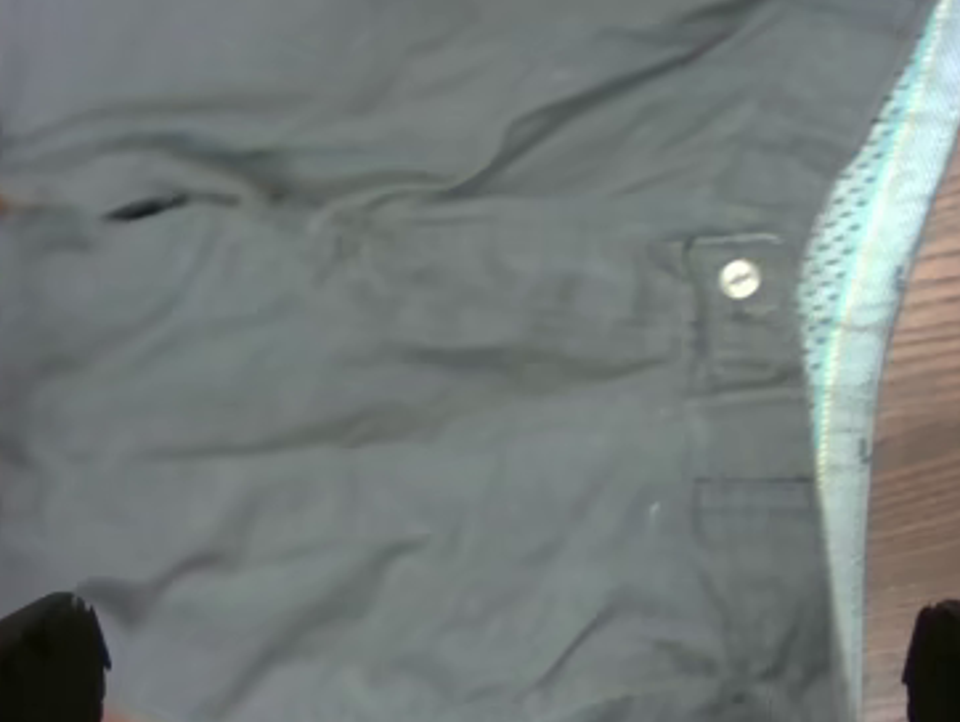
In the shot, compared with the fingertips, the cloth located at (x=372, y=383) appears higher.
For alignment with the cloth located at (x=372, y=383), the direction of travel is left.
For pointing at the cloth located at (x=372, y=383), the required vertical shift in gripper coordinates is down.
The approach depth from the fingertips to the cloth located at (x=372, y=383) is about 30.2 cm.
